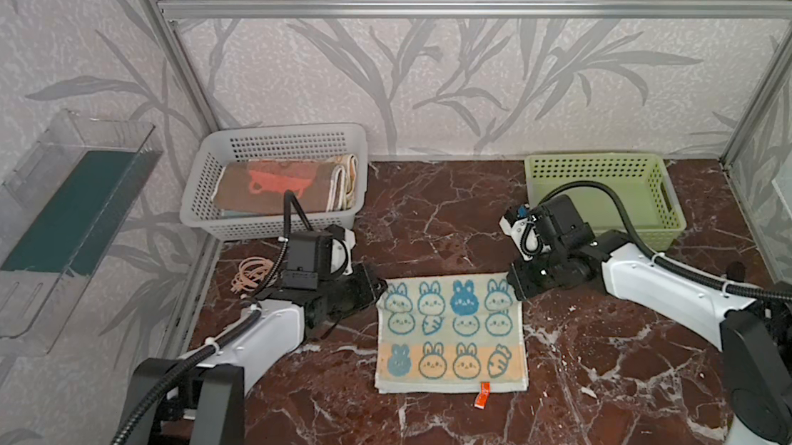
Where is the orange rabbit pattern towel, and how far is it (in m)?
(344, 187), 1.103 m
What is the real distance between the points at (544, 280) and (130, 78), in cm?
80.0
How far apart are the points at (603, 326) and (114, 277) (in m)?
0.86
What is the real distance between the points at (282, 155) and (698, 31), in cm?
92.4
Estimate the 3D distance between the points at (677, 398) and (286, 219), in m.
0.70
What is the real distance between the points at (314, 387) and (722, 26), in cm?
102.6
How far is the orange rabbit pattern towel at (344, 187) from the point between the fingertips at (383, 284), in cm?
26.9
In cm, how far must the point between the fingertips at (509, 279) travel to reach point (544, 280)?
13.2
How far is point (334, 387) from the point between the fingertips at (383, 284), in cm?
19.3
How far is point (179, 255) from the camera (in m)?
1.09
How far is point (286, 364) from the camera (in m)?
0.93
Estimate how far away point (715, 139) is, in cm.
125.9
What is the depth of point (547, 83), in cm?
113.9
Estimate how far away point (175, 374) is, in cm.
45.4
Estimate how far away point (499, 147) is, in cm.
128.1
